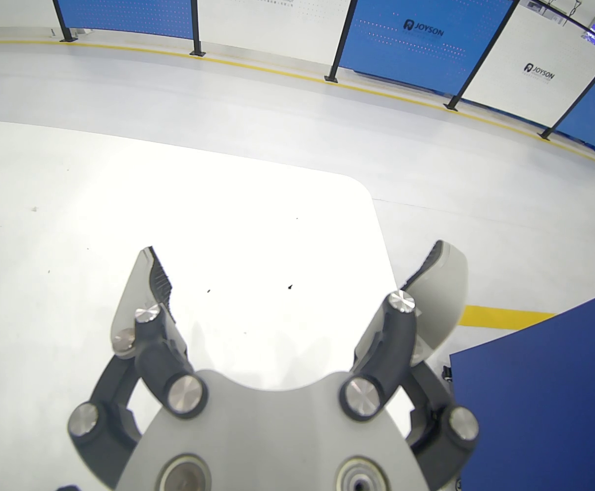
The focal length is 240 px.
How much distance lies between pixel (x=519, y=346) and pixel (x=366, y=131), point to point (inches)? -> Best guess: 68.2 inches.
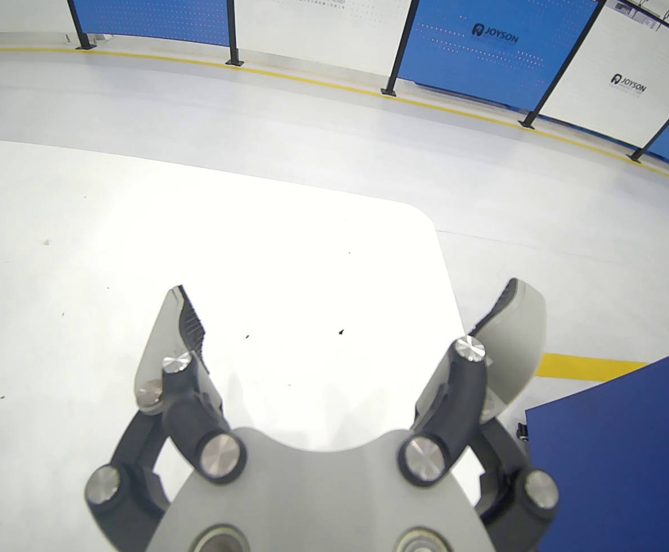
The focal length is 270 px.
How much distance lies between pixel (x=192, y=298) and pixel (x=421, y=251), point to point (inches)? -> Best guess: 11.5 inches.
